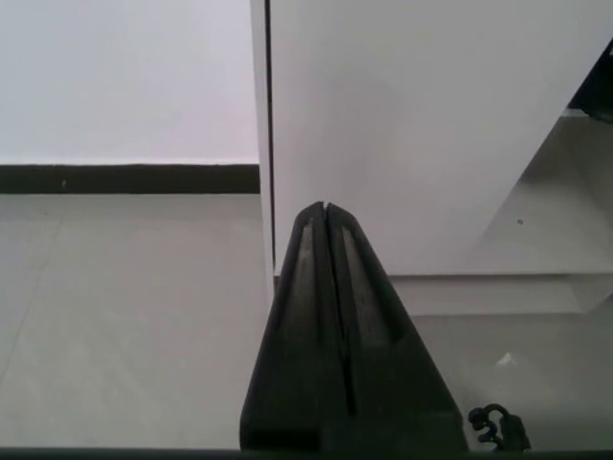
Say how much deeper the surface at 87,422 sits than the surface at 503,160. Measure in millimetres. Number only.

132

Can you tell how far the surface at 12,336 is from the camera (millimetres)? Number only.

540

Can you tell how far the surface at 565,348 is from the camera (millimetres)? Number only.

586

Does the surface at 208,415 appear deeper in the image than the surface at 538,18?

yes

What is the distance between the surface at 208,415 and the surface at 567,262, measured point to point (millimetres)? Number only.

472

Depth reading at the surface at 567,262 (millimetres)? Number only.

508

